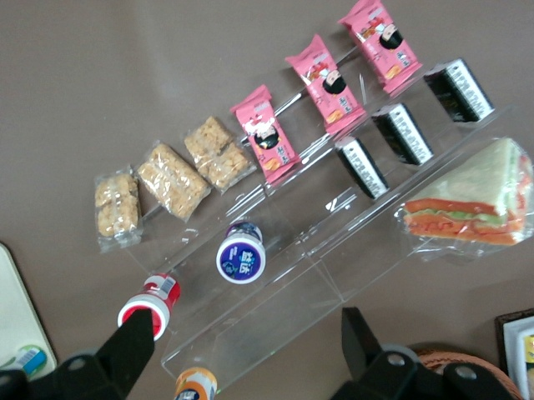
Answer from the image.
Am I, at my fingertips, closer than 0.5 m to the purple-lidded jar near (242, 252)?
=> yes
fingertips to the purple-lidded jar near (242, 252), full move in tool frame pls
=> 0.022 m left, 0.028 m down, 0.195 m forward
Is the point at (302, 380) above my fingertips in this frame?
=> no
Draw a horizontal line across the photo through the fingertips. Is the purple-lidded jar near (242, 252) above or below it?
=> above
